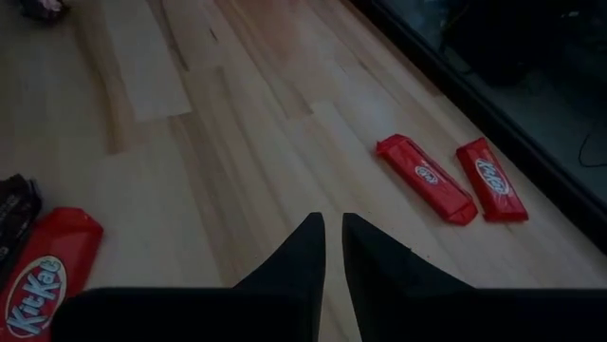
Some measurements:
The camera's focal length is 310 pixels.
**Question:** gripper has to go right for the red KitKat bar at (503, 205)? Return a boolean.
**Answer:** true

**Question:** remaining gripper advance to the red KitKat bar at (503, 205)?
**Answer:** Looks like 11.9cm.

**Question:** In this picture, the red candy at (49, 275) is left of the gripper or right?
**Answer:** The red candy at (49, 275)? left.

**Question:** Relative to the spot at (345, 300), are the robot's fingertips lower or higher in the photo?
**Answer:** The robot's fingertips are higher in the photo.

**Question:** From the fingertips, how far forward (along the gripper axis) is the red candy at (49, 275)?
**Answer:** About 2.7cm.

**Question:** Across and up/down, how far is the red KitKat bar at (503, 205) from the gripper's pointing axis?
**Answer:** You'd move 14.2cm right and 5.2cm down.

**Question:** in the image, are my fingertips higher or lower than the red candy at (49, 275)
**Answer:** In the image, the fingertips appear higher than the red candy at (49, 275).

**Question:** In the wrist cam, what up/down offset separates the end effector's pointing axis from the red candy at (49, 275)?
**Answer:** Shift 4.4cm down to line up.

